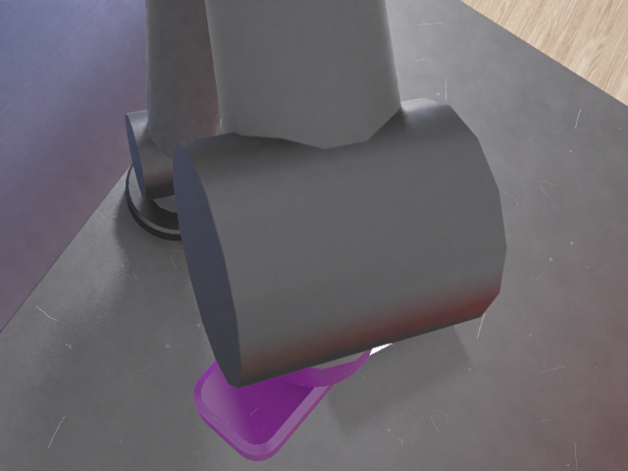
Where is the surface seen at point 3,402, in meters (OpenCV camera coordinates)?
(-0.357, 0.192, 0.831)

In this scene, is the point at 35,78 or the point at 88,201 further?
the point at 88,201

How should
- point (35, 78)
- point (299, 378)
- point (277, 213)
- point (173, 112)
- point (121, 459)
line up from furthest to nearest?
point (35, 78) → point (121, 459) → point (173, 112) → point (299, 378) → point (277, 213)

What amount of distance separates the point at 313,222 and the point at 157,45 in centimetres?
42.1

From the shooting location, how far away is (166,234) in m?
0.91

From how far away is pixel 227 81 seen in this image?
0.29 meters

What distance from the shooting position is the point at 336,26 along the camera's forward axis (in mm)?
275

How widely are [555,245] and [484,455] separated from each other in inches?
12.90

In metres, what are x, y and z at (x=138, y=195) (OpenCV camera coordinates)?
(-0.220, -0.050, 0.911)

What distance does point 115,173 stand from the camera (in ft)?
5.03

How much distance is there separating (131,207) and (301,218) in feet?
2.27

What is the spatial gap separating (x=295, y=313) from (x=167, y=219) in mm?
680

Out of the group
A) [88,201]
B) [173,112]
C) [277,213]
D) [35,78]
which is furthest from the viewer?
[88,201]

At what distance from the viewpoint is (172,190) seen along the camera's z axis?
80.6 cm

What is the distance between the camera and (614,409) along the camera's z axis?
1.00 metres

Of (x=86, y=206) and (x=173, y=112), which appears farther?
(x=86, y=206)

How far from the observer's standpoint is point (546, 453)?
3.136 feet

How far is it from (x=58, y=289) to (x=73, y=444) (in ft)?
0.61

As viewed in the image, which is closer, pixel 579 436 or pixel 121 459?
pixel 121 459

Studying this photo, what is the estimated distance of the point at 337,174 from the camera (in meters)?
0.26

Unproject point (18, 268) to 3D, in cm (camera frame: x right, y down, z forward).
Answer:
(-53.6, 6.0, 131.1)

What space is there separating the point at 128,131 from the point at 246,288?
62.8cm

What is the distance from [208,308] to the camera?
302 millimetres
